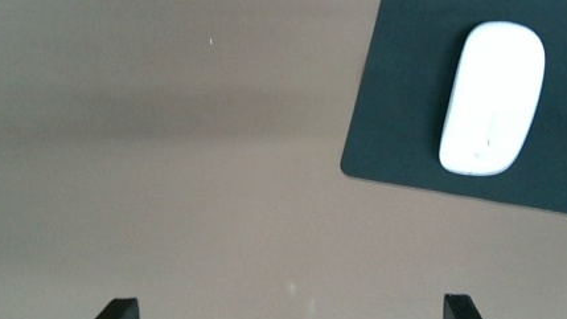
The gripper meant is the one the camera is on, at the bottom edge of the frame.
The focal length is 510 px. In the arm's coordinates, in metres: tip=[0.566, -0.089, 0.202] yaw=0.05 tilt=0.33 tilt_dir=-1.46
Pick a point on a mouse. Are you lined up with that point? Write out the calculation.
Mouse: at (492, 97)
Spot straight below the gripper: (304, 80)
Offset right in the picture ≈ 0.128 m
Offset up in the picture ≈ -0.010 m
Picture right, in the arm's axes = (cos(yaw), sin(yaw)) = (cos(0.05), sin(0.05)) = (0.999, 0.050)
Picture up, in the arm's axes = (-sin(yaw), cos(yaw)) = (-0.050, 0.999)
Move = offset right × picture right + offset up × picture up = 0.128 × (0.999, 0.050) + (-0.010) × (-0.050, 0.999) = (0.128, -0.004) m
New position = tip + move = (0.566, -0.089) + (0.128, -0.004) = (0.694, -0.093) m
Distance to move = √(0.128² + (-0.004)²) = 0.128 m
Lined up (within 0.02 m)? 0.128 ≥ 0.02, so no
